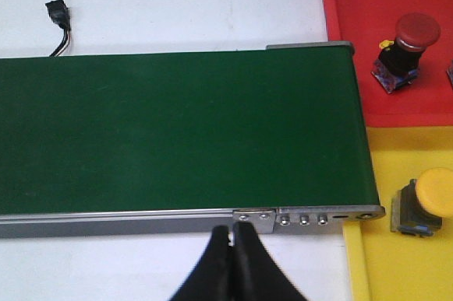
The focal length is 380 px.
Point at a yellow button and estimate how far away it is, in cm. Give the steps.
Location: (444, 193)
Edges: (443, 168), (443, 217)
Size in pixels = 217 - 168 = 49 px
Real size ≈ 3.7 cm
Distance from the camera = focal length * real size / size in pixels = 380 * 3.7 / 49 = 28.7 cm
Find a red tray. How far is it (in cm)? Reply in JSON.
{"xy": [363, 3], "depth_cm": 45.8}
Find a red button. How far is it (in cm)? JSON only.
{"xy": [419, 30], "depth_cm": 34.3}
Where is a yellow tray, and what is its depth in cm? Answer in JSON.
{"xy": [417, 286], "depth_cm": 32.3}
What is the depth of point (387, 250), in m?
0.336
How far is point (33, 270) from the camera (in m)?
0.341
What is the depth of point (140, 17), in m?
0.463
